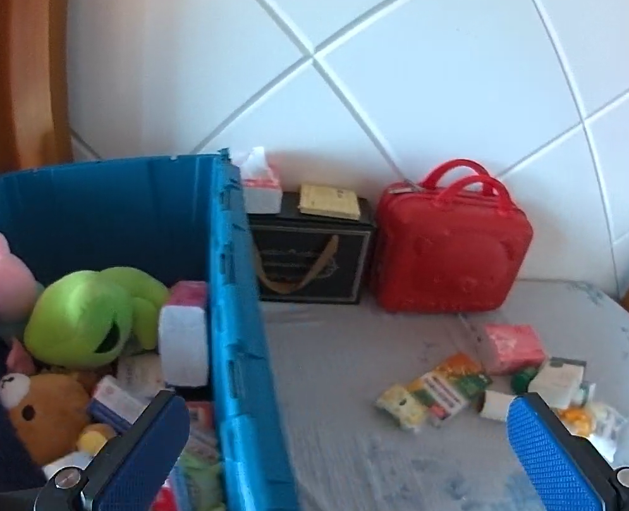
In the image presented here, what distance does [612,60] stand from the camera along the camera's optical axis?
1.929 feet

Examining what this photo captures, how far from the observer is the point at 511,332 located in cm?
66.4

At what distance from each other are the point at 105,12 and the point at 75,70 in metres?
0.12

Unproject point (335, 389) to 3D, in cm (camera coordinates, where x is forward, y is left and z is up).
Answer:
(58.9, -3.1, -21.2)

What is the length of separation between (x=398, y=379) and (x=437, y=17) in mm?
635

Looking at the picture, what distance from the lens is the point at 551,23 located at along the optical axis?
1.826 ft

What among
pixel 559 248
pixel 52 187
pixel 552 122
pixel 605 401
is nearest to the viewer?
pixel 52 187

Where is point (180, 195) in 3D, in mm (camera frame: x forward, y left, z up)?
(561, 204, 92)

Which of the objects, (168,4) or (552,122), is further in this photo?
(552,122)

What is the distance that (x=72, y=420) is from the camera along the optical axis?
0.28 m

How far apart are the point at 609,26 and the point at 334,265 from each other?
2.603 ft

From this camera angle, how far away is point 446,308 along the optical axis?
734 mm

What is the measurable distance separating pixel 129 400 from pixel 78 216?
350 millimetres

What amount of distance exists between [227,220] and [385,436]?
0.39 metres

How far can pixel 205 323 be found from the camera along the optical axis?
38.7 centimetres

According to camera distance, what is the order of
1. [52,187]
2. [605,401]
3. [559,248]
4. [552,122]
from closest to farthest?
1. [52,187]
2. [605,401]
3. [552,122]
4. [559,248]

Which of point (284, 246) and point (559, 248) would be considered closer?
point (284, 246)

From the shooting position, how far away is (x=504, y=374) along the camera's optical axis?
0.63 m

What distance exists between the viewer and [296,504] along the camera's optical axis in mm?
185

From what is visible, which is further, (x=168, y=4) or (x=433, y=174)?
(x=433, y=174)

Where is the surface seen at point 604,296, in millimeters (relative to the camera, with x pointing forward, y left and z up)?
(900, -842, -109)

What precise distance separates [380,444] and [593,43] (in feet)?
2.89

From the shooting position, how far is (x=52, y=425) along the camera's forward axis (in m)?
0.26
